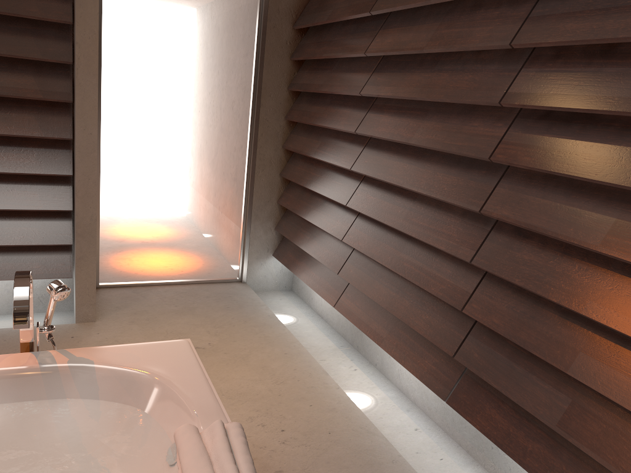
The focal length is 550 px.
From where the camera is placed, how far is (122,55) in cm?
315

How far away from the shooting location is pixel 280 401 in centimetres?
238

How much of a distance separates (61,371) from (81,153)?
1.50 meters

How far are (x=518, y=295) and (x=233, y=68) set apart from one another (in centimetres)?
233

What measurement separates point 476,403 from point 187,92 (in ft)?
7.99

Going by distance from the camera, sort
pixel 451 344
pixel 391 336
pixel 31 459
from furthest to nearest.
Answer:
1. pixel 391 336
2. pixel 451 344
3. pixel 31 459

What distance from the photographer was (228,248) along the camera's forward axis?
3729 millimetres

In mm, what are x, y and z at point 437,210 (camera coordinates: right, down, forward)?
(506, -106, 2272)

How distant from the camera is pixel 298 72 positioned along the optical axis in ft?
11.7

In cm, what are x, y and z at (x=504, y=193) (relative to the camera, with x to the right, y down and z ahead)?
(66, -15, 190)

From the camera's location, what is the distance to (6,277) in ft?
9.42

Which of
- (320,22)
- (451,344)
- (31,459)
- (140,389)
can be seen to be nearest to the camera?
(31,459)

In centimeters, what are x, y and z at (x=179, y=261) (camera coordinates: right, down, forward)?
(-90, 16, 361)

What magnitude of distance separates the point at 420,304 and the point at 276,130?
1762 mm

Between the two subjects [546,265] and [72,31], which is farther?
[72,31]

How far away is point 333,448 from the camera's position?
209cm

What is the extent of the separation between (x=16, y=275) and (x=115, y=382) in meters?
0.39

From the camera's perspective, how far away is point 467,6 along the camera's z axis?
7.02 feet

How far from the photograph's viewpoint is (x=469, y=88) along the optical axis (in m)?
2.02

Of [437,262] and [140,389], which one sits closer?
[140,389]

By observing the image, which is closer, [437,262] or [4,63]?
[437,262]

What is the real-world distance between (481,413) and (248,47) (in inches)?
100

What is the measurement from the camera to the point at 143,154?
3.34 m
